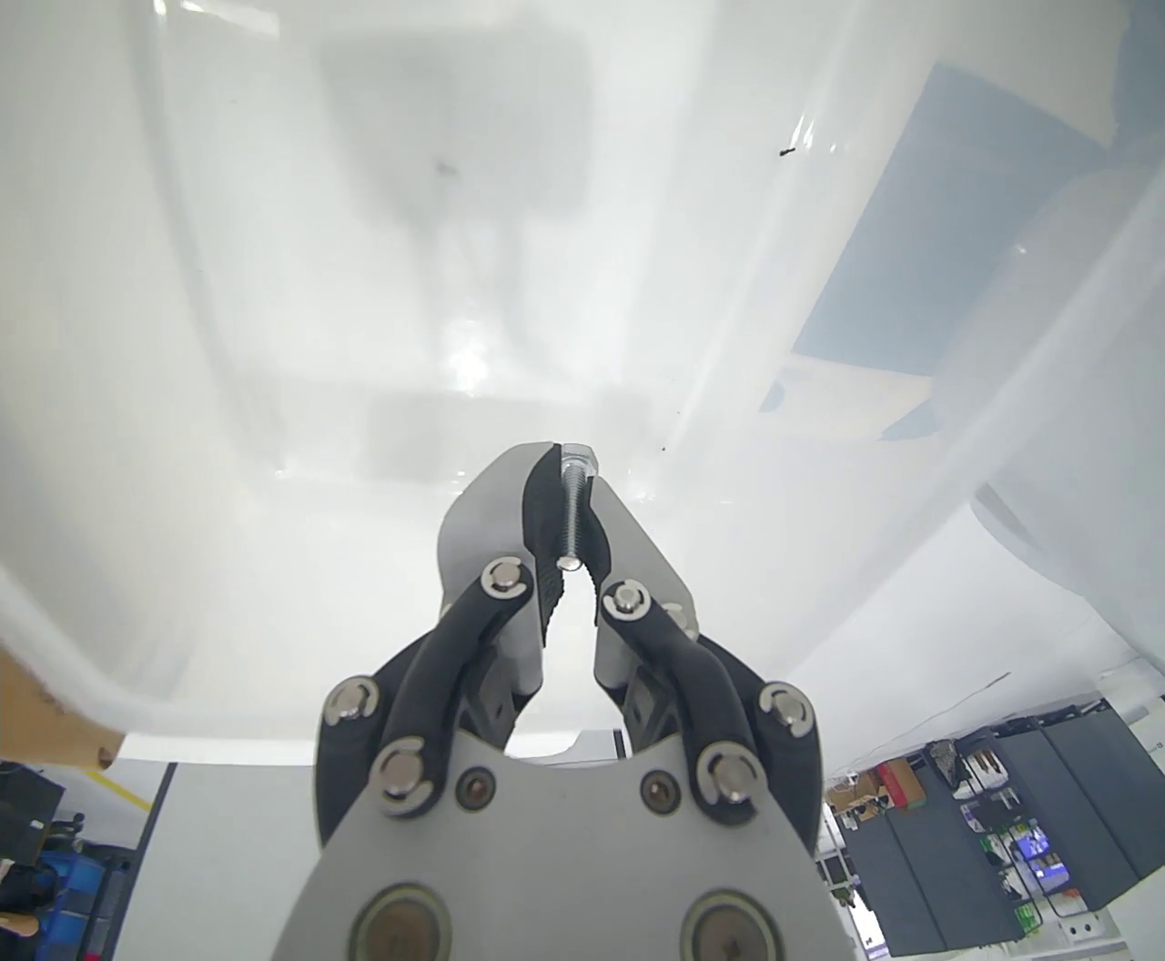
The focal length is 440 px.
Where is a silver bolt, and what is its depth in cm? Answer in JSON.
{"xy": [580, 461], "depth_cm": 13.5}
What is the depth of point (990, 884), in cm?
282.0
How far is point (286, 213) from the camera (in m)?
0.12
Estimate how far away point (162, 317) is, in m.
0.13
